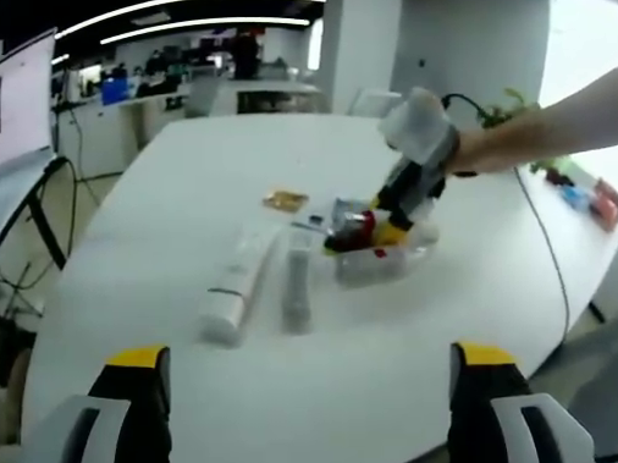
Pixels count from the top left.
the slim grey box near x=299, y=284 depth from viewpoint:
26.8 centimetres.
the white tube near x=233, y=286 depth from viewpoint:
25.4 centimetres.
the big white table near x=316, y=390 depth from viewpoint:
20.2 centimetres.
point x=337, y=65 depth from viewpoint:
242.5 centimetres.
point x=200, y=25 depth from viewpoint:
356.0 centimetres.
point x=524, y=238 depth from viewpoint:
43.2 centimetres.
